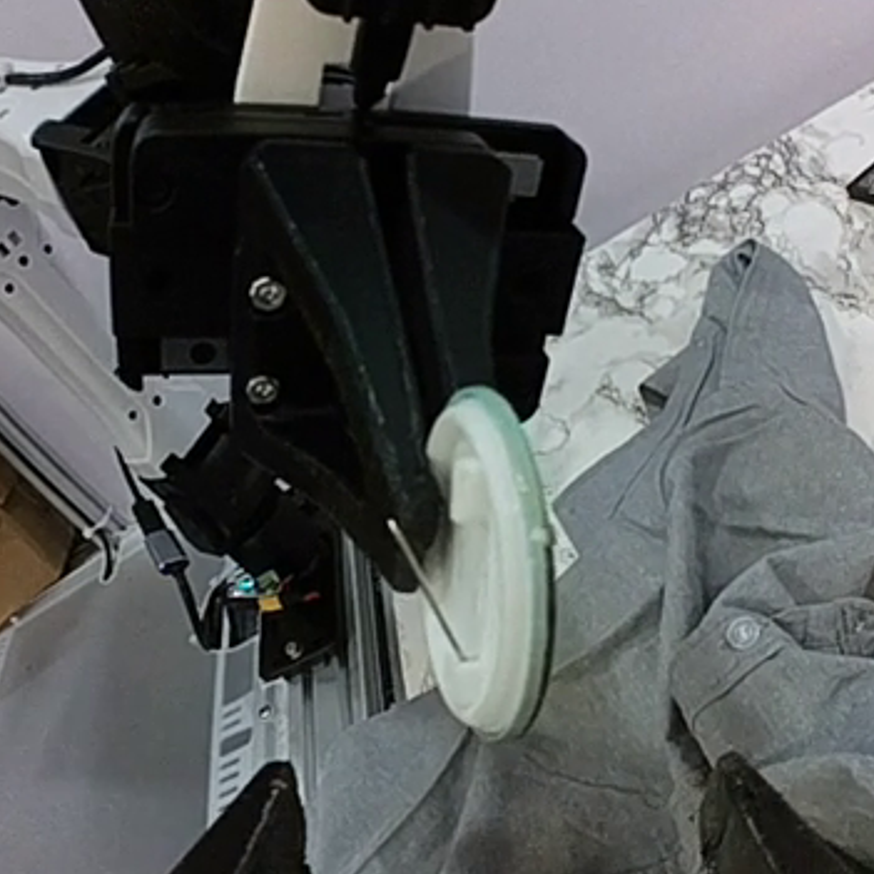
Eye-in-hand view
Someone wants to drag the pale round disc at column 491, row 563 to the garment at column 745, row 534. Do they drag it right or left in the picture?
right

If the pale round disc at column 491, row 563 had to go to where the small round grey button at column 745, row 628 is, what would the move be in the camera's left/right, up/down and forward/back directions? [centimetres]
right by 8.8 cm / down by 7.0 cm / forward by 18.4 cm

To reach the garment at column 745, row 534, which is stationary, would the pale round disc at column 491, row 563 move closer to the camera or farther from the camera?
farther

